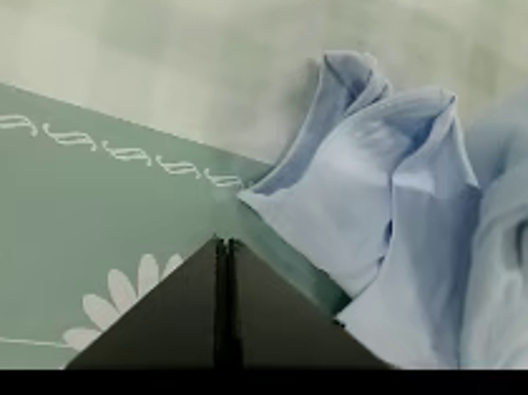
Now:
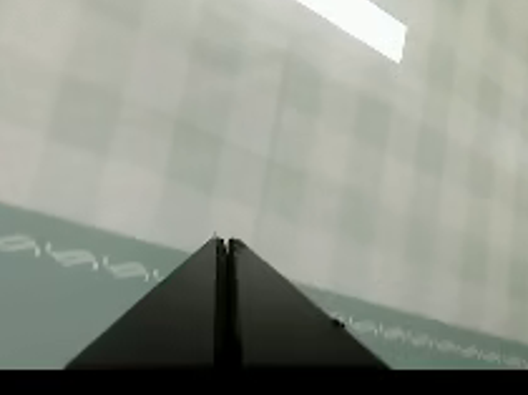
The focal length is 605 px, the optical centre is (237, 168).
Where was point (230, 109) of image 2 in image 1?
[280, 12]
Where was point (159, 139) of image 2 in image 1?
[210, 41]
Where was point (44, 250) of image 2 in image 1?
[101, 146]
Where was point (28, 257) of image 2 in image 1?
[86, 152]
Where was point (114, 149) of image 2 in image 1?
[166, 50]
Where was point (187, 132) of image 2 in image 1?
[237, 34]
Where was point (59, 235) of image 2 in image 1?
[114, 132]
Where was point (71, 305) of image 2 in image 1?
[128, 200]
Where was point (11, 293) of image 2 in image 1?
[71, 185]
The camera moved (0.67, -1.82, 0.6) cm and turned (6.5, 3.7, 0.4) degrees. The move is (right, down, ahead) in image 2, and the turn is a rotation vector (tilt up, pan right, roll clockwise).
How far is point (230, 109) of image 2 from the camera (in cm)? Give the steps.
Match in image 1: (280, 12)
Lens distortion: small
Corrected for the turn = (280, 12) rotated by (-6.5, -3.7, -0.4) degrees = (239, 84)
Parallax in y = 84 - 109 = -25 px
Pixels from centre = 84 - 168 = -84 px
Depth = (focal length · move down - pixels from centre · move ahead) / parallax = (605 · (-1.82) - (-84) · 0.6) / (-25) = (-1101.1 - (-50.4)) / (-25) = -1050.7 / (-25) = 42.0 cm
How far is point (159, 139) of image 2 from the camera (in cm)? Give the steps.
Match in image 1: (210, 41)
Lens distortion: small
Corrected for the turn = (210, 41) rotated by (-6.5, -3.7, -0.4) degrees = (171, 111)
Parallax in y = 111 - 139 = -28 px
Pixels from centre = 111 - 168 = -57 px
Depth = (focal length · move down - pixels from centre · move ahead) / parallax = (605 · (-1.82) - (-57) · 0.6) / (-28) = (-1101.1 - (-34.2)) / (-28) = -1066.9 / (-28) = 38.1 cm
